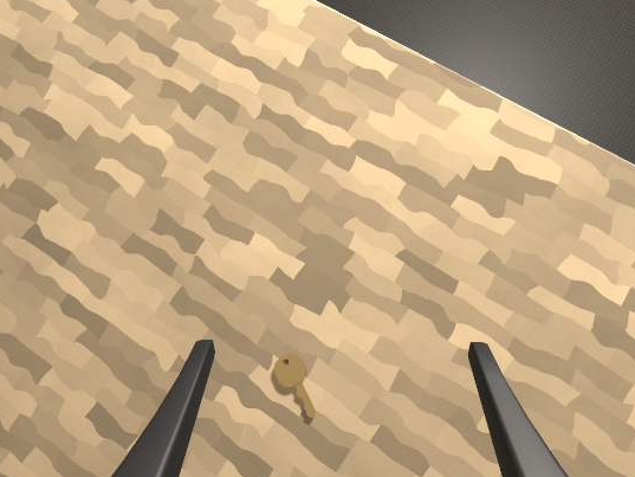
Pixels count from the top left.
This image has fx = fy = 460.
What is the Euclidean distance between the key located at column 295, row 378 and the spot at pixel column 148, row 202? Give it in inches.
About 6.5 inches
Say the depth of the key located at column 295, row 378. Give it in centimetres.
About 30.5 centimetres
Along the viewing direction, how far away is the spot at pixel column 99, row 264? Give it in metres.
About 0.341 metres
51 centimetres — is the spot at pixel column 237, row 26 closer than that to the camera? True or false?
True
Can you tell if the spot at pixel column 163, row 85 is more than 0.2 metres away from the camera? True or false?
True
